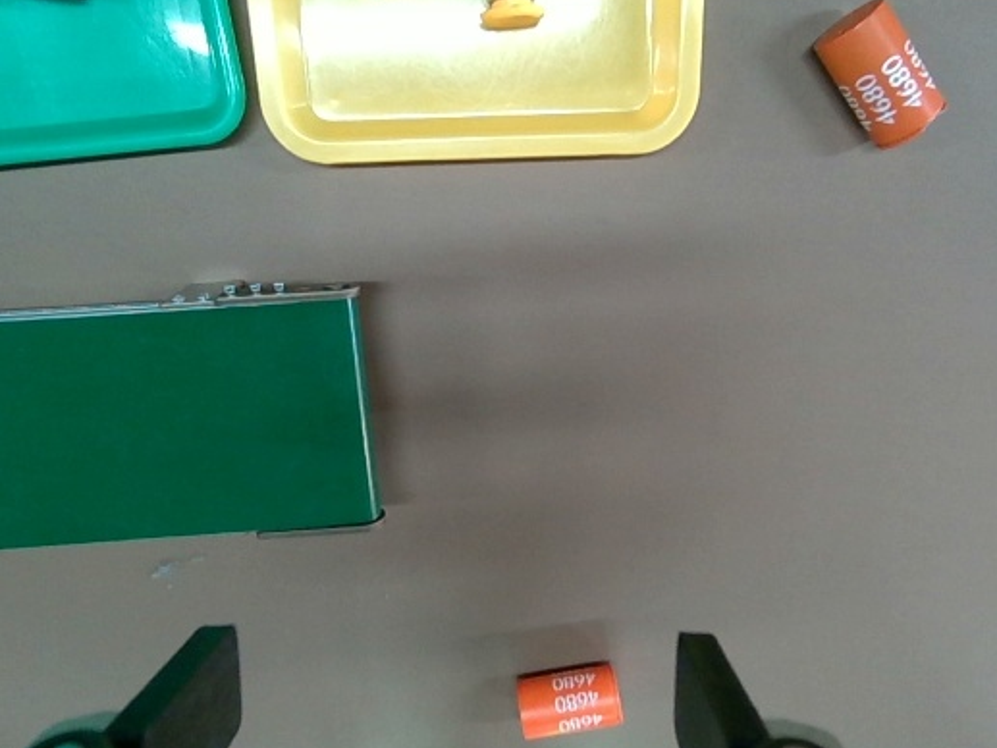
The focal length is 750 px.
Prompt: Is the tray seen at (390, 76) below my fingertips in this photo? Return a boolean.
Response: False

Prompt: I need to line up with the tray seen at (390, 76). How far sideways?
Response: 64 millimeters to the left

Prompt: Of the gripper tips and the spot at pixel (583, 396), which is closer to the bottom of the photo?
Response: The gripper tips

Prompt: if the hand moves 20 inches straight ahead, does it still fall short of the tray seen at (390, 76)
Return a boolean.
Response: False

